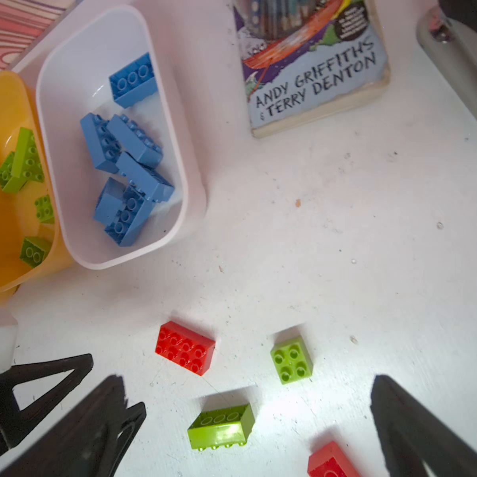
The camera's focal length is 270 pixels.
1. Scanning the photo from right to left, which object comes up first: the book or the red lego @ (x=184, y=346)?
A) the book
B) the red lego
A)
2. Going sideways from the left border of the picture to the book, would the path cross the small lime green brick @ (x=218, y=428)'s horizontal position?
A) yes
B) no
A)
